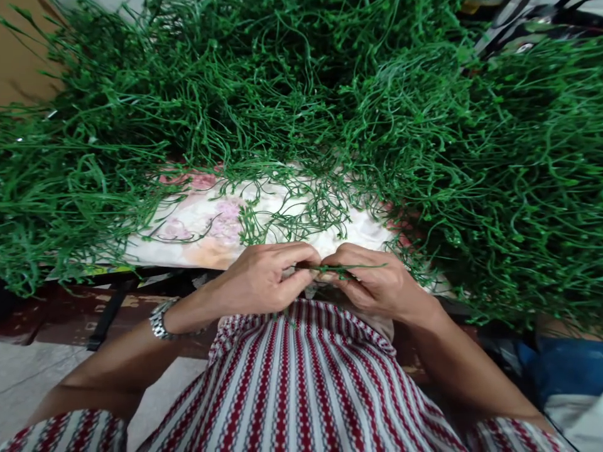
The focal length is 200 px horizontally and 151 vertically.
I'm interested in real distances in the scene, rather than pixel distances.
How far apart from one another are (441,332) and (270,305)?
6.50 inches

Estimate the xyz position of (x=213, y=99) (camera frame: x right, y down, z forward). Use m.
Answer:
(-0.121, -0.231, 0.264)

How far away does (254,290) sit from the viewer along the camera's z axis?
15.6 cm

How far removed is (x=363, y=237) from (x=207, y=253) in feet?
0.75

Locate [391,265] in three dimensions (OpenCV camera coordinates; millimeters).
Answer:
(79, 46, 179)

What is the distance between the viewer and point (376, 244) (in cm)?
29.4

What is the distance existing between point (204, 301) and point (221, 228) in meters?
0.15

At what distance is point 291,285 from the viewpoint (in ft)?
0.56

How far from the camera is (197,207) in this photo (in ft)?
1.00

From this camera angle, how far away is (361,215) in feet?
1.02

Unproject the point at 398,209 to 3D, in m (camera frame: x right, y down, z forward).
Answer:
(0.147, -0.033, 0.305)

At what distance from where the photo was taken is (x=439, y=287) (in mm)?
271

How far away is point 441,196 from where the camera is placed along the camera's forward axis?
0.24 metres

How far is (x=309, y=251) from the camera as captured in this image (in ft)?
0.58

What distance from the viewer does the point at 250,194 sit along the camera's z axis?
320 mm

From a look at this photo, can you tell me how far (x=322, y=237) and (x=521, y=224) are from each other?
222mm

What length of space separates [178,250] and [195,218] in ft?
0.22

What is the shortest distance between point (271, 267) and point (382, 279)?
92 millimetres
